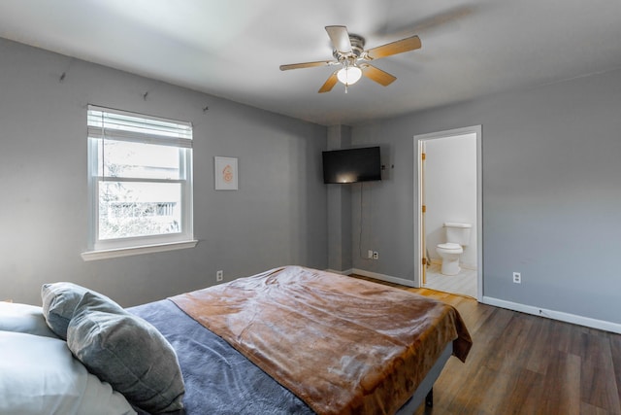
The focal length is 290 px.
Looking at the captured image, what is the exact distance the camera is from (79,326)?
3.02ft

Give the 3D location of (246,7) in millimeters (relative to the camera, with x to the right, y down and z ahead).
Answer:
(-397, -1247, 1792)

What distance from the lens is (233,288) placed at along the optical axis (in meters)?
2.16

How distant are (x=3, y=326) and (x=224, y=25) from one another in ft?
6.51

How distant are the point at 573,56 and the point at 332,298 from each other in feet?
9.45

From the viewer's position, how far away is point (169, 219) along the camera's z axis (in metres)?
3.06

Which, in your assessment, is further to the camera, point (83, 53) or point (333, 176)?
point (333, 176)

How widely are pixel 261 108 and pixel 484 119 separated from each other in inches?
109

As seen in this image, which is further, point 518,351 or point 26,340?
point 518,351

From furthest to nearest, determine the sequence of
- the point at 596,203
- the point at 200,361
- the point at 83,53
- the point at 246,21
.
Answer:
the point at 596,203 > the point at 83,53 > the point at 246,21 > the point at 200,361

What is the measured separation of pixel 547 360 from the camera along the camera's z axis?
2293mm

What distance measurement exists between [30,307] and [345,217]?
395 cm

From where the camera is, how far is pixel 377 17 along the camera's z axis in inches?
74.5

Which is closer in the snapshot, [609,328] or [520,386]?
[520,386]

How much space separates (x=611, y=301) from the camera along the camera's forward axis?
274 cm

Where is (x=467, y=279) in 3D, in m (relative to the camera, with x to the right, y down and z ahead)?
(2.47, 1.13, 4.52)

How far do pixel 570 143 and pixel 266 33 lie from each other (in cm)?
315

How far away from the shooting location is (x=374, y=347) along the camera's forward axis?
1337 millimetres

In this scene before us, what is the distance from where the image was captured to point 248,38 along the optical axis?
213cm

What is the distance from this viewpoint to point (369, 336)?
143 cm

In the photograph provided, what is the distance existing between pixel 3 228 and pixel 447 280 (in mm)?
5107

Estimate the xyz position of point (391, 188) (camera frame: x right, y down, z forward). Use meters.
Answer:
(1.22, -0.29, 4.32)

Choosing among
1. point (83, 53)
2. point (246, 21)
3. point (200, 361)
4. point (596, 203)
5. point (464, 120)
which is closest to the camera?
point (200, 361)
